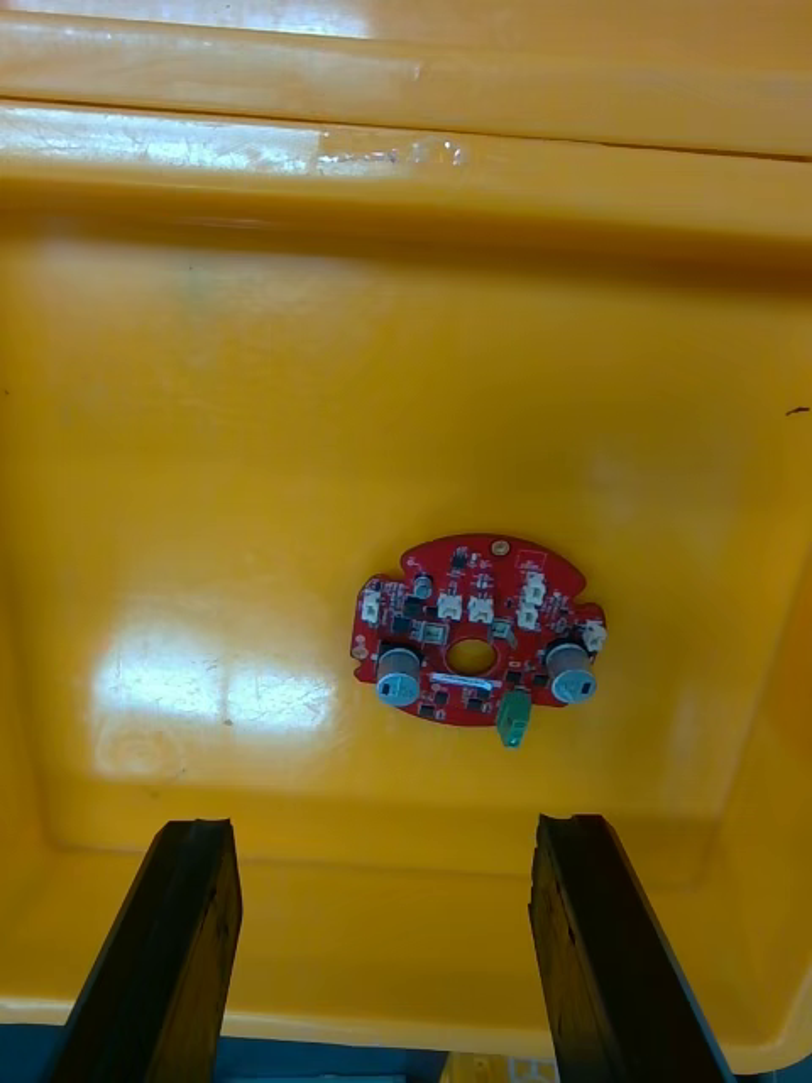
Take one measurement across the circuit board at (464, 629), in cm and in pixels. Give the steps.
True size: about 9.2 cm
Edges: (352, 629), (604, 629)
Size in pixels = 604 - 352 = 252 px
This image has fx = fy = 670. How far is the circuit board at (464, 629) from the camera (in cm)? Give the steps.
Distance from the camera = focal length * true size / size in pixels = 670 * 9.2 / 252 = 24.5 cm
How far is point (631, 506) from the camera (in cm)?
23.5
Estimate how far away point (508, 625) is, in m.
0.240
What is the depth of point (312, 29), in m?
0.185
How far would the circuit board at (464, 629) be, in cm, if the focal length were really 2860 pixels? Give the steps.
Distance from the camera = focal length * true size / size in pixels = 2860 * 9.2 / 252 = 104.4 cm
